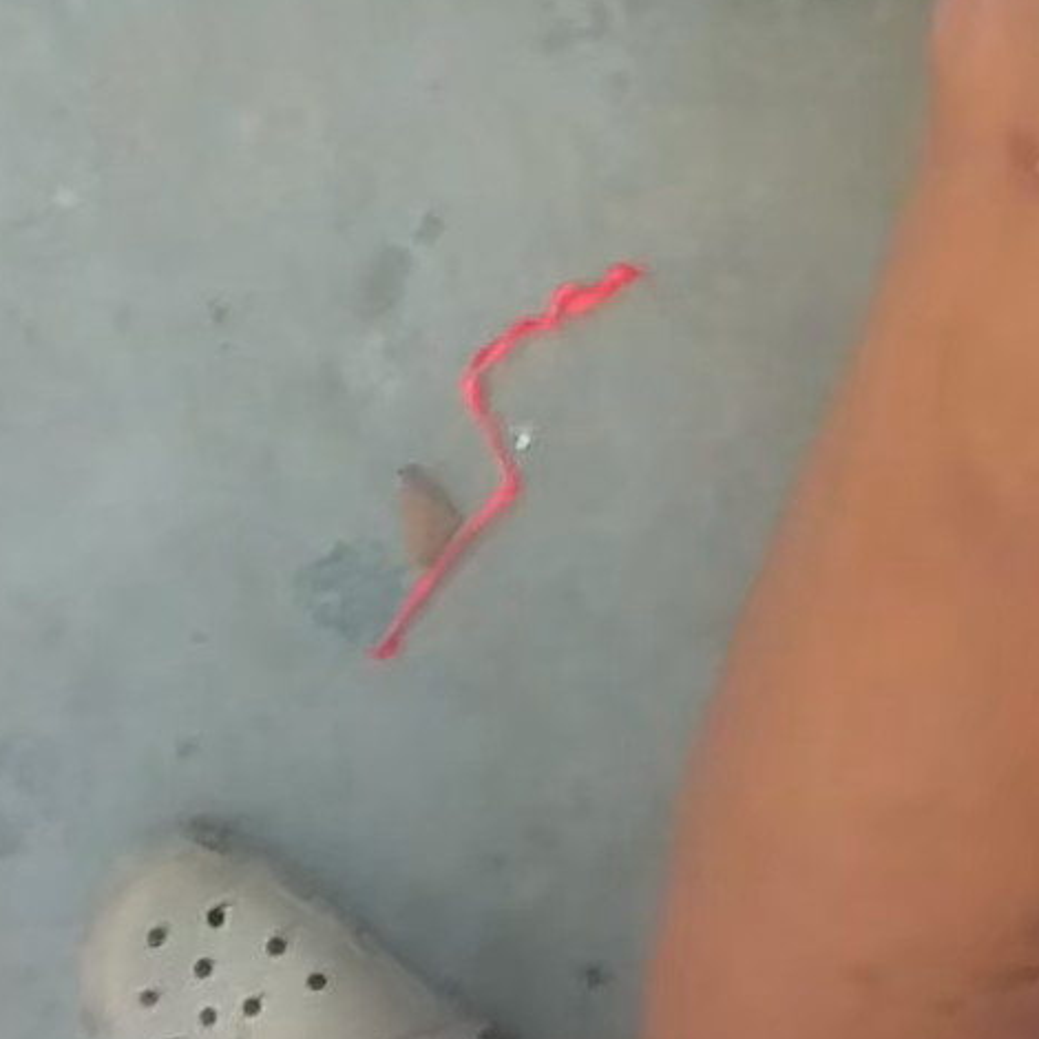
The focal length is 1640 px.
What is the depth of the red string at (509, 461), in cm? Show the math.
Edges: (609, 266), (386, 659)
True size ~ 20.5 cm
Apparent size = sqrt((609 - 386)**2 + (659 - 266)**2) = 452 px
Distance from the camera = focal length * true size / apparent size = 1640 * 20.5 / 452 = 74.4 cm
